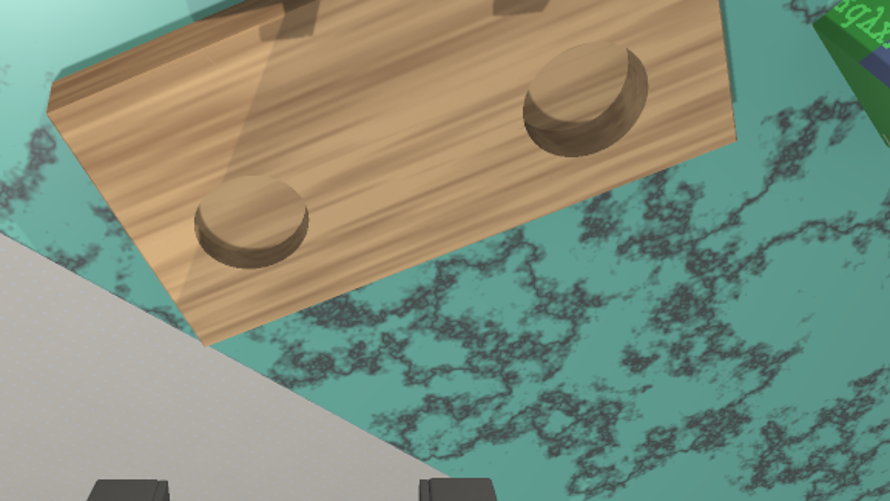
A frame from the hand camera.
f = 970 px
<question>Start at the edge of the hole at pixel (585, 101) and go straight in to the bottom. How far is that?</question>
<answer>0.014 metres</answer>
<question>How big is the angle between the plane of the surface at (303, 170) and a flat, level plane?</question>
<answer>0°</answer>
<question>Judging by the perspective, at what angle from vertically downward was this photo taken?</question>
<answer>40°</answer>
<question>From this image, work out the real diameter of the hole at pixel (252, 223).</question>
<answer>0.030 metres</answer>
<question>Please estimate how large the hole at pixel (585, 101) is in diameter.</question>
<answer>0.032 metres</answer>
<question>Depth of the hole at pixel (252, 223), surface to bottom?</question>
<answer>0.008 metres</answer>
